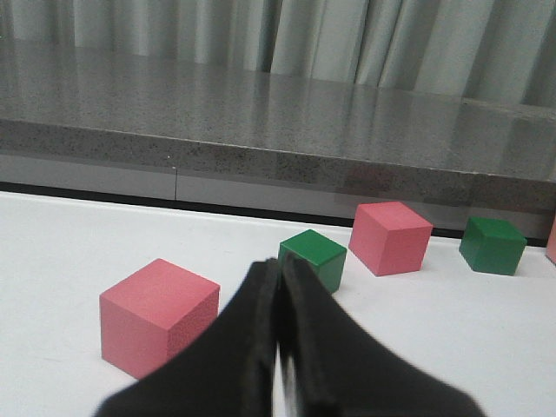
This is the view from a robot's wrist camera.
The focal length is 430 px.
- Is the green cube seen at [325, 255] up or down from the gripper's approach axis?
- The gripper should go down.
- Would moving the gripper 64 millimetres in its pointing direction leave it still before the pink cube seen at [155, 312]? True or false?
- True
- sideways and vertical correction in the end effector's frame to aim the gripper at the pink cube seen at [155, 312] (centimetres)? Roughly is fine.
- Move the gripper 8 centimetres to the left and 11 centimetres down.
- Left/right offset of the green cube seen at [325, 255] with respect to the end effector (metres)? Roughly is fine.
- My estimate is 0.05 metres to the right.
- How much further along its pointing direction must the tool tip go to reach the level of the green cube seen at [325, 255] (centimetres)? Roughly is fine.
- Roughly 26 centimetres ahead of the tips.
